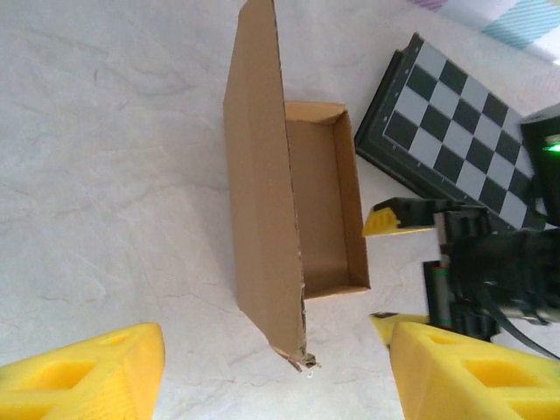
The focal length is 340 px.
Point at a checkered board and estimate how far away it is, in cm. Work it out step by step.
Position in the image: (438, 131)
Endpoints: (379, 88), (528, 188)
Span in pixels = √((528 − 379)² + (188 − 88)²) = 179 px
True span ≈ 25.3 cm
Distance from the camera = focal length × true span / span in pixels = 340 × 25.3 / 179 = 48.1 cm
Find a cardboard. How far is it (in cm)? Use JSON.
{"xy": [306, 139], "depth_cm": 42.5}
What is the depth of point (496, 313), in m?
0.218
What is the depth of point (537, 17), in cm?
51.7
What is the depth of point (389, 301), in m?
0.430
